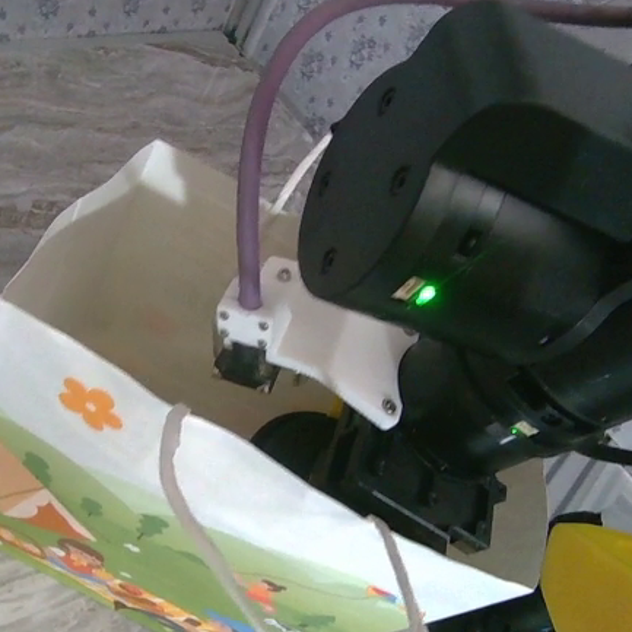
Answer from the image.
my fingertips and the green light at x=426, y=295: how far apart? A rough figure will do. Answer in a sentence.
The distance separating the green light at x=426, y=295 from the fingertips is 0.07 meters.
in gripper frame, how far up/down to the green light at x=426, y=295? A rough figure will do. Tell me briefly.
You'd move 0.03 meters up.
